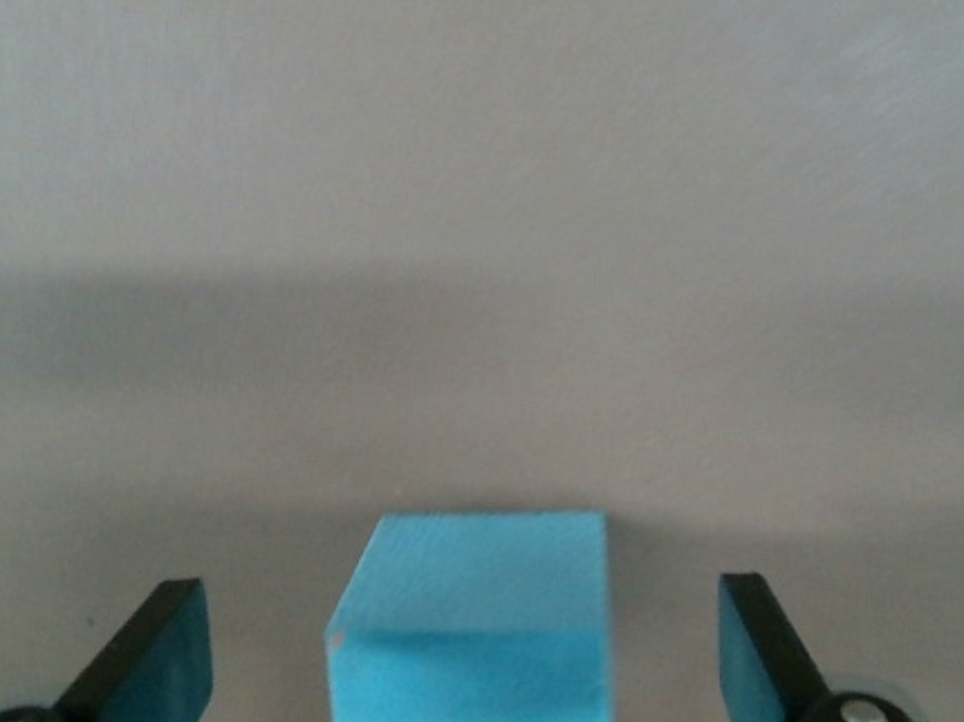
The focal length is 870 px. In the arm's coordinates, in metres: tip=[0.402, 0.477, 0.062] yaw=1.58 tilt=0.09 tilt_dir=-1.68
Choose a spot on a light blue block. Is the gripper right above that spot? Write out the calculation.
Light blue block: pixel (469, 655)
Going straight down, the gripper lands at: (500, 477)
Gap right in the picture ≈ 0.001 m
Gap up in the picture ≈ -0.013 m
Picture right, in the arm's axes = (cos(yaw), sin(yaw)) = (cos(1.58), sin(1.58)) = (-0.009, 1.000)
Picture up, in the arm's axes = (-sin(yaw), cos(yaw)) = (-1.000, -0.009)
Move = gap right * picture right + gap up * picture up = 0.001 * (-0.009, 1.000) + (-0.013) * (-1.000, -0.009) = (0.013, 0.001) m
New position = tip + move = (0.402, 0.477) + (0.013, 0.001) = (0.415, 0.478) m
Distance to move = sqrt(0.013^2 + 0.001^2) = 0.013 m
Lined up (within 0.02 m)? 0.013 < 0.02, so yes
